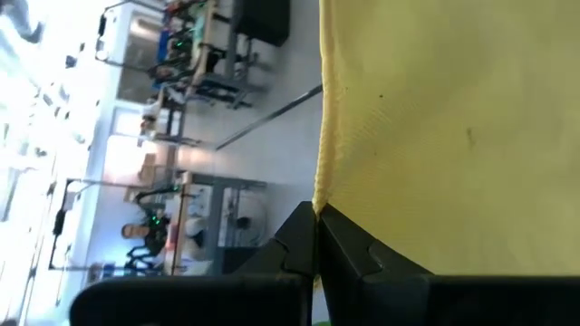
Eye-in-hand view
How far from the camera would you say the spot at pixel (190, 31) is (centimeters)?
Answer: 345.2 cm
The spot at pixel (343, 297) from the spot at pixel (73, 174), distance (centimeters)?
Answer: 460.5 cm
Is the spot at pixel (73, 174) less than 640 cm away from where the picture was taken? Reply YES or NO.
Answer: YES
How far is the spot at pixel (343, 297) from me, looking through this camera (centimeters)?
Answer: 7.2 cm
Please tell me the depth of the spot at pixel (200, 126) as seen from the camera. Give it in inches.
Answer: 183.6 in
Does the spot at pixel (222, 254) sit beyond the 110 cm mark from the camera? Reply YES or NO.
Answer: YES
